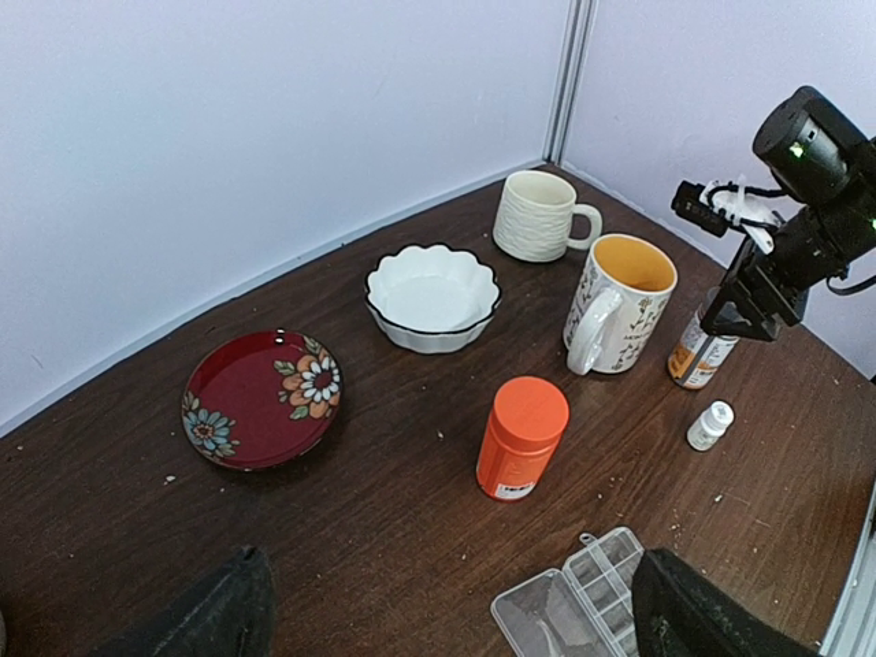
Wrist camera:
How far apart are the orange bottle at <527, 420> and the small white bottle at <716, 418> in real space, point to point?
(a) 0.10 m
(b) 0.21 m
(b)
Judging by the image, how wide do you think the orange bottle at <527, 420> is?
(a) 0.03 m
(b) 0.08 m
(c) 0.05 m
(c)
The red plate and the orange bottle at <527, 420>: which of them is farther from the lens?
(a) the orange bottle
(b) the red plate
(b)
